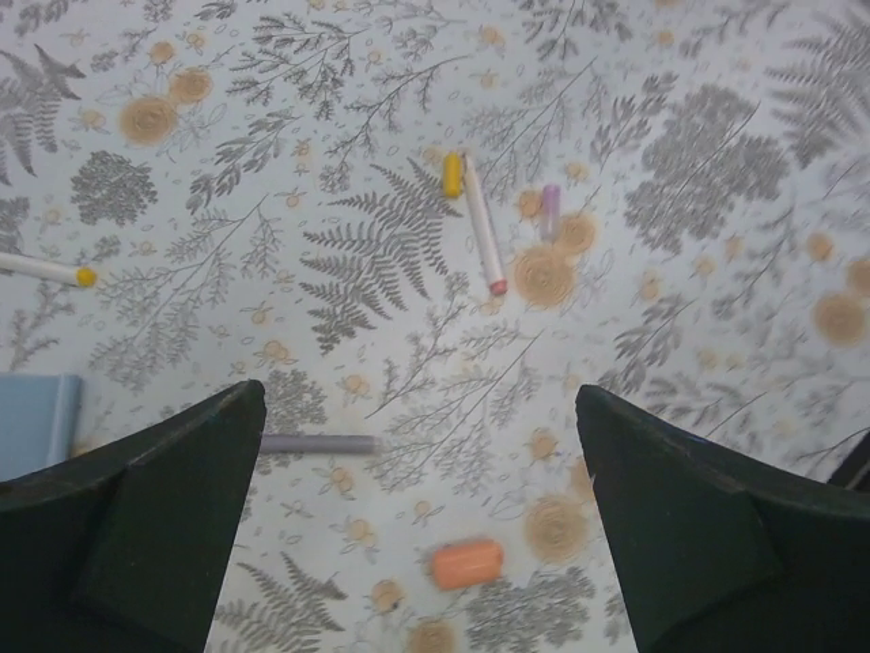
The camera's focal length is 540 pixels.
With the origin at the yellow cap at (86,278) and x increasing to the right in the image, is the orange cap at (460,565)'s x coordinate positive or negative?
Positive.

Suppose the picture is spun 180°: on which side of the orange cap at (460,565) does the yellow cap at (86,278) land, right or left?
Right.

